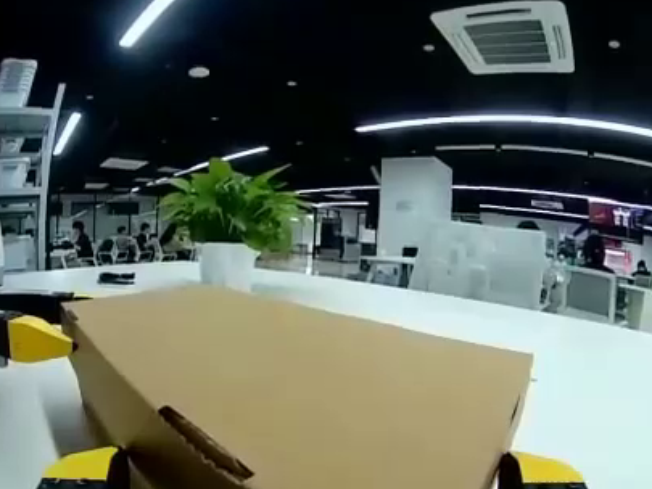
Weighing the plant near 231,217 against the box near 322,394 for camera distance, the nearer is the box.
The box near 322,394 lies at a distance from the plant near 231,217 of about 0.7 meters.
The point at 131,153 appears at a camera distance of 5.1 meters.
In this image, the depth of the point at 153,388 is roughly 0.1 meters.
